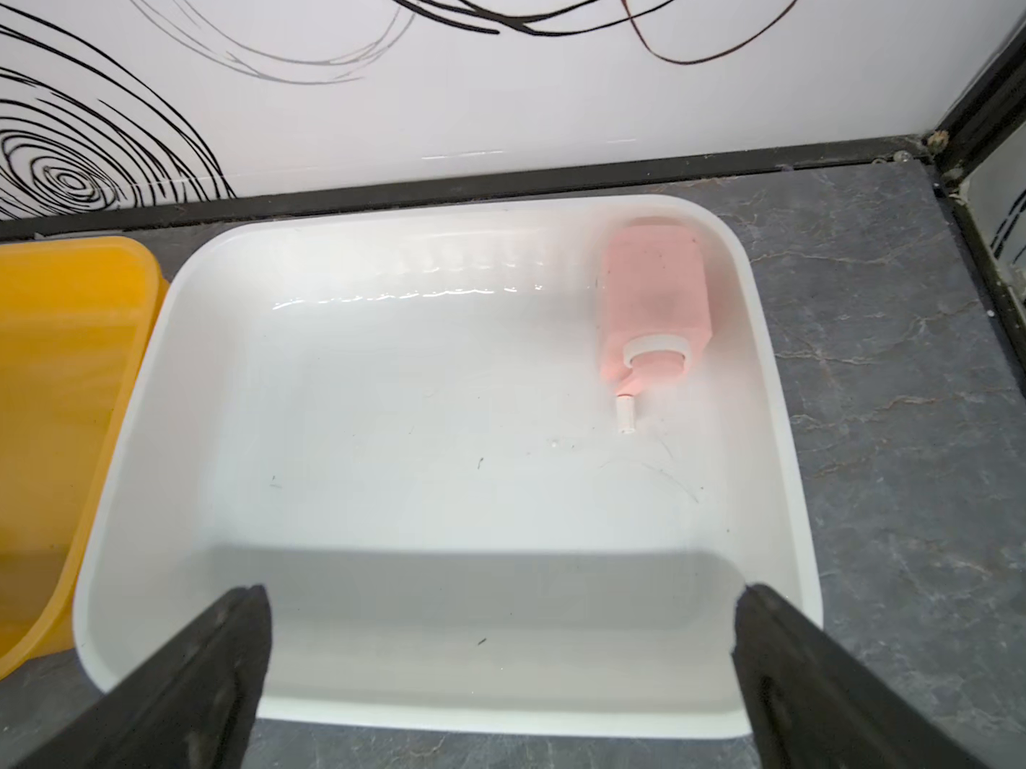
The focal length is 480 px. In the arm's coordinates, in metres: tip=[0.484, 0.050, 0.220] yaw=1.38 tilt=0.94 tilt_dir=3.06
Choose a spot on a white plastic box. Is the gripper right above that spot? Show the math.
White plastic box: at (372, 451)
Where the gripper would land: (553, 601)
Offset right in the image ≈ -0.116 m
Offset up in the image ≈ 0.080 m
Image right, in the arm's axes = (cos(yaw), sin(yaw)) = (cos(1.38), sin(1.38)) = (0.190, 0.982)
Image up, in the arm's axes = (-sin(yaw), cos(yaw)) = (-0.982, 0.190)
Move = offset right × image right + offset up × image up = -0.116 × (0.190, 0.982) + 0.080 × (-0.982, 0.190) = (-0.101, -0.099) m
New position = tip + move = (0.484, 0.050) + (-0.101, -0.099) = (0.383, -0.049) m
Distance to move = √((-0.101)² + (-0.099)²) = 0.141 m
Lined up (within 0.02 m)? 0.141 ≥ 0.02, so no
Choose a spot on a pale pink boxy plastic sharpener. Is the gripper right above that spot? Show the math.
Pale pink boxy plastic sharpener: at (656, 316)
Where the gripper would land: (553, 601)
Offset right in the image ≈ 0.062 m
Offset up in the image ≈ 0.124 m
Image right, in the arm's axes = (cos(yaw), sin(yaw)) = (cos(1.38), sin(1.38)) = (0.190, 0.982)
Image up, in the arm's axes = (-sin(yaw), cos(yaw)) = (-0.982, 0.190)
Move = offset right × image right + offset up × image up = 0.062 × (0.190, 0.982) + 0.124 × (-0.982, 0.190) = (-0.110, 0.084) m
New position = tip + move = (0.484, 0.050) + (-0.110, 0.084) = (0.374, 0.134) m
Distance to move = √((-0.110)² + 0.084²) = 0.138 m
Lined up (within 0.02 m)? 0.138 ≥ 0.02, so no
